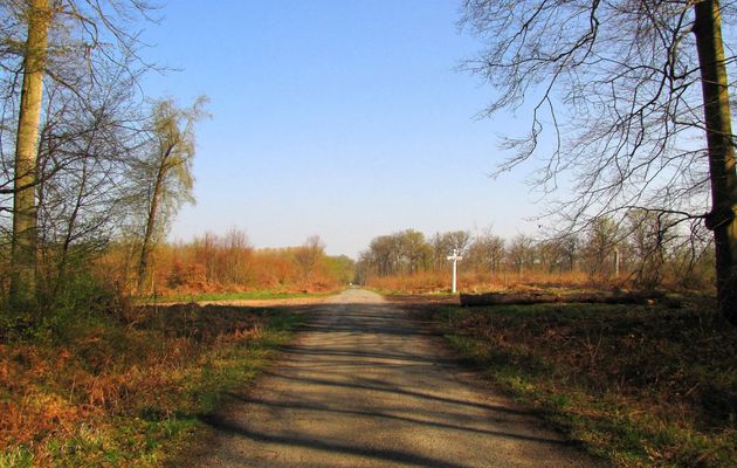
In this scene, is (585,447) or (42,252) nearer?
(585,447)

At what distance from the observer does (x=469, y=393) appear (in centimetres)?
705

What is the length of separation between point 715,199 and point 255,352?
8.80 m

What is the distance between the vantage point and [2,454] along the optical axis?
4.55m

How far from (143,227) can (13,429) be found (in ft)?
38.7

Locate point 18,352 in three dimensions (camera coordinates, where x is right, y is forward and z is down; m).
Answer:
(-5.12, 7.53, 1.73)

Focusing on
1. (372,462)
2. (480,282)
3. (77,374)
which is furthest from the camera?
(480,282)

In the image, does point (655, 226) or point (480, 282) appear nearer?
point (655, 226)

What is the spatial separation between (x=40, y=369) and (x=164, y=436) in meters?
3.19

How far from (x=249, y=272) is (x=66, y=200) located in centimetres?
4469

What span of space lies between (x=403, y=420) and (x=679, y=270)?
6.55 metres

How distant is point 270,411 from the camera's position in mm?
6305

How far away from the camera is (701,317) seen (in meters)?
9.39

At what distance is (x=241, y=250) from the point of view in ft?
170

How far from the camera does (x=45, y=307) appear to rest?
820cm

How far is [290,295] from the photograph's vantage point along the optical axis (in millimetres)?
42469

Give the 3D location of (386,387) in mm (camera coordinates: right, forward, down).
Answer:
(259, 7355, 2195)

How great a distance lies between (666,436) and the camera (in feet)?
16.9

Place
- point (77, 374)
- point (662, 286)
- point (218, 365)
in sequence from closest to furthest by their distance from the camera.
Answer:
point (77, 374), point (218, 365), point (662, 286)

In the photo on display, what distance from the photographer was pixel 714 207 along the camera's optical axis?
877 cm

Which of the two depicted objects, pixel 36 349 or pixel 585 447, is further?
pixel 36 349

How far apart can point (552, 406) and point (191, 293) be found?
3598 centimetres

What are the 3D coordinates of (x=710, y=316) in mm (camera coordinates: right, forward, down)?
(6162, 9281, 1485)
